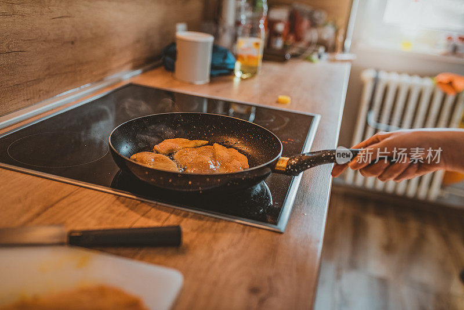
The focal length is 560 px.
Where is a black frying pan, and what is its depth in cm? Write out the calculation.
Position in the image: (210, 132)
Endpoints: (109, 142), (355, 154)
Span in the image = √((355 − 109)² + (154 − 142)²) = 246 px
Real span ≈ 39.8 cm
Distance = focal length × real span / span in the image = 560 × 39.8 / 246 = 90.6 cm
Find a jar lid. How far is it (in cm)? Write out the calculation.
Position in the image: (194, 36)
Endpoints: (176, 35), (213, 38)
Span in the image = √((213 − 176)² + (38 − 35)²) = 37 px
Real span ≈ 8.6 cm
Distance = focal length × real span / span in the image = 560 × 8.6 / 37 = 130.2 cm
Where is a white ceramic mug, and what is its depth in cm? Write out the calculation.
Position in the image: (194, 57)
Endpoints: (192, 83), (194, 31)
Span in the image = √((194 − 192)² + (83 − 31)²) = 52 px
Real span ≈ 11.7 cm
Distance = focal length × real span / span in the image = 560 × 11.7 / 52 = 126.0 cm
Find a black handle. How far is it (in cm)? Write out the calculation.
Position in the image: (128, 237)
Endpoints: (68, 238), (181, 236)
Span in the image = √((181 − 68)² + (238 − 236)²) = 113 px
Real span ≈ 14.2 cm
Distance = focal length × real span / span in the image = 560 × 14.2 / 113 = 70.4 cm
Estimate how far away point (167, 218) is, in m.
0.75
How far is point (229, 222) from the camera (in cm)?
75.6
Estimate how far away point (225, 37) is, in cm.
154.3
